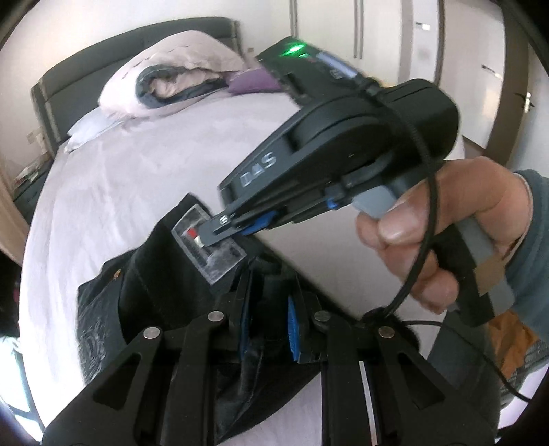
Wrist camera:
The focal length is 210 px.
What's the camera depth reading for the white bed sheet seen at <137, 178>? Reply in plain English.
Somewhere near 48.1 cm.
For the log: distance between the white bed sheet seen at <137, 178> and the spot at <149, 62>? Reply in plain English.
About 81.3 cm.
20 cm: is the spot at <348, 271> farther than that from the camera? True or false?
true
From the camera, how far is the spot at <138, 106>? Reply in plain English.
84.5 cm or so.
what is distance between the spot at <237, 138> and the spot at <218, 51>
Reply in plain English.
Close to 103.7 cm.
How far from the camera would you say the spot at <156, 138> is? Reply in plain English.
66.4 cm or so.
Depth reading at the spot at <209, 103>? Reply in plain English.
About 93.3 cm.
